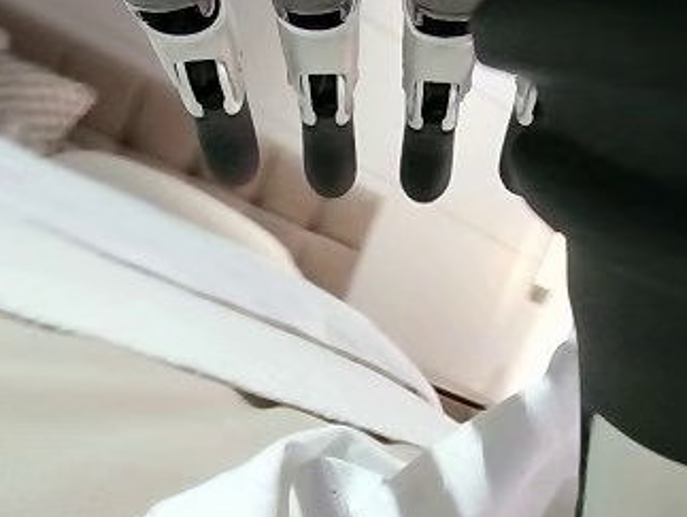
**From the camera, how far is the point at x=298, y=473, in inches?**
6 in

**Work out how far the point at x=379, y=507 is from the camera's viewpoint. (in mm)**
154 mm

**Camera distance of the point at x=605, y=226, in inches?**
2 in

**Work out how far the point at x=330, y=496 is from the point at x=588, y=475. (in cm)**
10 cm

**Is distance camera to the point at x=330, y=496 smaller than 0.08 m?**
No

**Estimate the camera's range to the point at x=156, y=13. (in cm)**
14 cm

